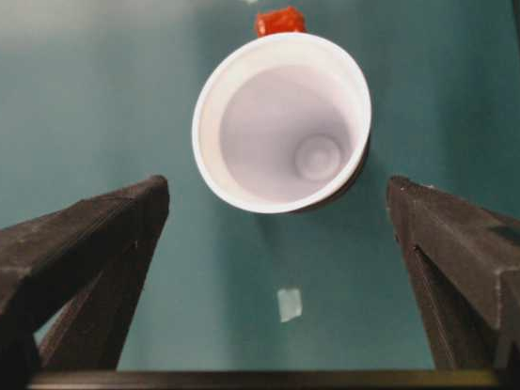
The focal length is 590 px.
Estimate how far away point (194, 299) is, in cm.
32.5
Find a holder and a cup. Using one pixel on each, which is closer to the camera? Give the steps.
Holder: at (279, 22), depth ~ 26.8 cm
Cup: at (281, 122), depth ~ 29.9 cm
Depths: 26.8 < 29.9
Answer: holder
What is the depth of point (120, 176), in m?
0.330
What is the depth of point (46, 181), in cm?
33.1
